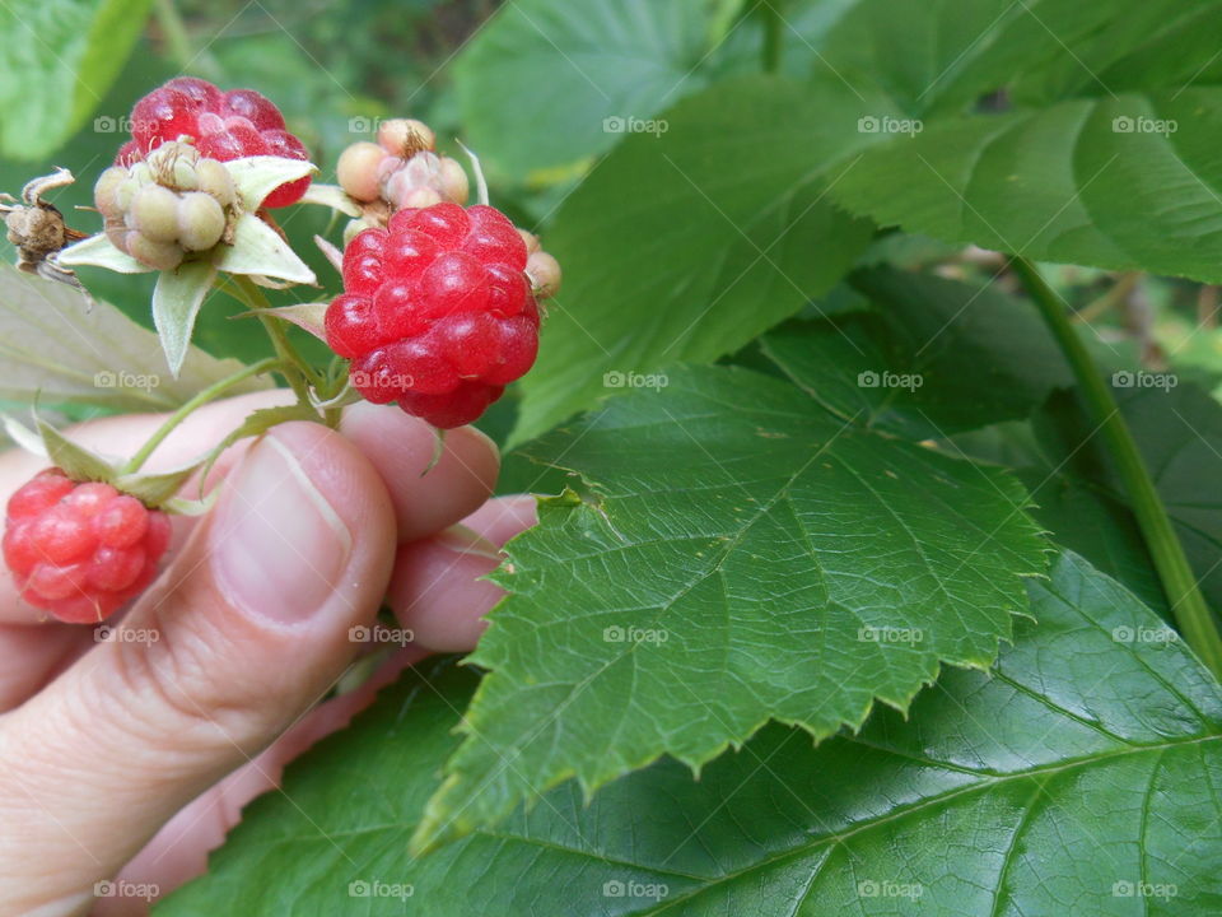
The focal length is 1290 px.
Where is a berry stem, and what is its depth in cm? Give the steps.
Position in the image: (192, 405)
Edge pixels: (121, 470), (276, 357)
Size in pixels = √((276 − 121)² + (470 − 357)²) = 192 px
True size ≈ 1.6 cm
Distance = focal length × true size / size in pixels = 1290 × 1.6 / 192 = 10.8 cm
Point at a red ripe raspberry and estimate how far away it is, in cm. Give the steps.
Position in the image: (435, 312)
Edge pixels: (413, 412), (461, 208)
Size in pixels = √((461 − 413)² + (412 − 208)²) = 210 px
True size ≈ 1.5 cm
Distance = focal length × true size / size in pixels = 1290 × 1.5 / 210 = 9.2 cm
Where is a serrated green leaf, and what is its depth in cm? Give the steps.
Position in the image: (727, 587)
Edge pixels: (472, 704), (1012, 480)
Size in pixels = √((1012 − 472)² + (704 − 480)²) = 585 px
True size ≈ 4.7 cm
Distance = focal length × true size / size in pixels = 1290 × 4.7 / 585 = 10.4 cm
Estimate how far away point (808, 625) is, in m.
0.103
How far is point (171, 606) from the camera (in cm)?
12.3
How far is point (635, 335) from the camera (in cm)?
14.8
